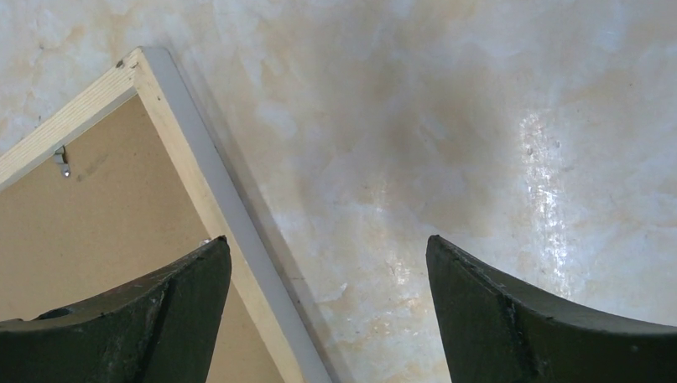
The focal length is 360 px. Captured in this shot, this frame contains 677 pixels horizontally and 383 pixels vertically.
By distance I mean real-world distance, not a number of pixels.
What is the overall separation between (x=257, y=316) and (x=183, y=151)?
0.326 feet

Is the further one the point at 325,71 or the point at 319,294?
the point at 319,294

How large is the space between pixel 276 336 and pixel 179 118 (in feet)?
0.427

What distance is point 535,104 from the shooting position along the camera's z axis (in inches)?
6.19

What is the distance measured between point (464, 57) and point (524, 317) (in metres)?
0.124

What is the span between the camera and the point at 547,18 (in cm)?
14.9

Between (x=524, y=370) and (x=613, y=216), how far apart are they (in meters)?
0.121

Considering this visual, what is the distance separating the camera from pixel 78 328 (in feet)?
0.198

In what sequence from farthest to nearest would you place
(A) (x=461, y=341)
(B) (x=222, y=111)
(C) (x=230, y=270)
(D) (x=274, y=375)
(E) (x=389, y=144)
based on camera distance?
(D) (x=274, y=375) > (B) (x=222, y=111) > (E) (x=389, y=144) > (C) (x=230, y=270) > (A) (x=461, y=341)

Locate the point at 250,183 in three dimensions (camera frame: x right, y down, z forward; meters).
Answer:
(-0.050, -0.004, 0.208)

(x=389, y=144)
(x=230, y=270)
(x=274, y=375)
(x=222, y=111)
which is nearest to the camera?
(x=230, y=270)

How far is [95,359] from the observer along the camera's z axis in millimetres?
64

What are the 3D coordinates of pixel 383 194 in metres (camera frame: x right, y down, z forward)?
(0.023, 0.001, 0.186)

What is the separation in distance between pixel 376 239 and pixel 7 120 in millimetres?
273

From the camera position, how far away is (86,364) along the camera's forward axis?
0.201 ft

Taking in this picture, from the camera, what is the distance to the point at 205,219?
199mm

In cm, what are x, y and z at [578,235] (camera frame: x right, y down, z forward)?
(10.9, 2.0, 16.3)

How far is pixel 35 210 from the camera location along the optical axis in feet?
0.831

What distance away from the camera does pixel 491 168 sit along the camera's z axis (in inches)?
6.62

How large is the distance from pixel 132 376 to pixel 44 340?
2.8cm

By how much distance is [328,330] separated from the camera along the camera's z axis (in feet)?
0.700

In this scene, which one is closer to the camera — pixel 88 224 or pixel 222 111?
pixel 222 111
